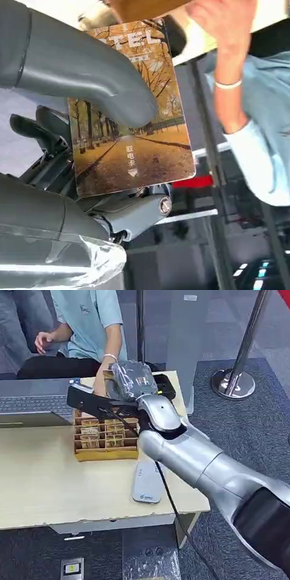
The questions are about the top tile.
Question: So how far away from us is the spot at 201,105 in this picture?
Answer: It's roughly 146.5 cm from the lens.

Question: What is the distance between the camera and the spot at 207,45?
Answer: About 56.1 cm from the camera.

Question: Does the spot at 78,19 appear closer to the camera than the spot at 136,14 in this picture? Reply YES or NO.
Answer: NO

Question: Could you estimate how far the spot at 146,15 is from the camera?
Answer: 30.5 cm.

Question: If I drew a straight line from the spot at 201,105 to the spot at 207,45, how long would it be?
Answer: I get 92.2 cm.

